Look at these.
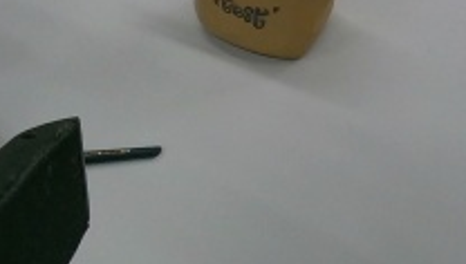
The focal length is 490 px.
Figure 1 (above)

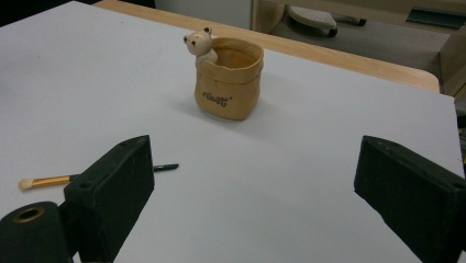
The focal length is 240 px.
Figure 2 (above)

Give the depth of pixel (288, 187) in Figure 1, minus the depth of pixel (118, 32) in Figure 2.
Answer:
-0.242 meters.
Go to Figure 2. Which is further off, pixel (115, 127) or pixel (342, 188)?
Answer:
Pixel (115, 127).
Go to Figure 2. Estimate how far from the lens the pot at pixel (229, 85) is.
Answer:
0.260 meters.
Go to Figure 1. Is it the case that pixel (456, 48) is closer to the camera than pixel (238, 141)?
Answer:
Nope.
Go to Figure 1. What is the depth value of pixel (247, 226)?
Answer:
0.220 meters.
